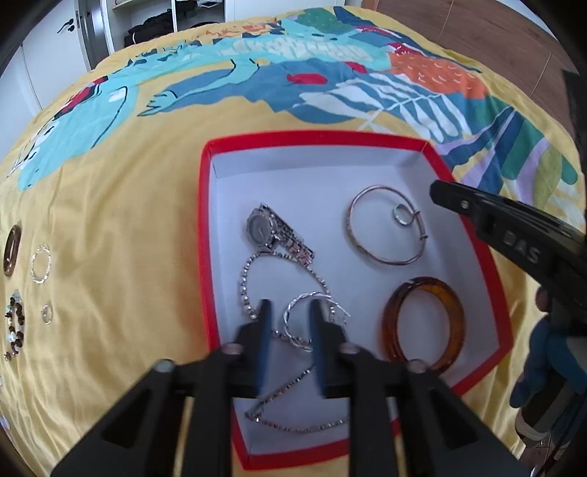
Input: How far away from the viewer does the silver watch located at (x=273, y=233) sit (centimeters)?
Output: about 15.2cm
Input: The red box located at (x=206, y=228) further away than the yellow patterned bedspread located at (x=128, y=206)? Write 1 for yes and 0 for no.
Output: 0
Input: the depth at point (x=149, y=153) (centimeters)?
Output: about 18.2cm
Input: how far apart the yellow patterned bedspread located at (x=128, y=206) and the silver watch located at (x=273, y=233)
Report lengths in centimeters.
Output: about 13.1cm
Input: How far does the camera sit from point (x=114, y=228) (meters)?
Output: about 0.146m
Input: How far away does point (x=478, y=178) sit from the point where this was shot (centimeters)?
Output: about 20.2cm
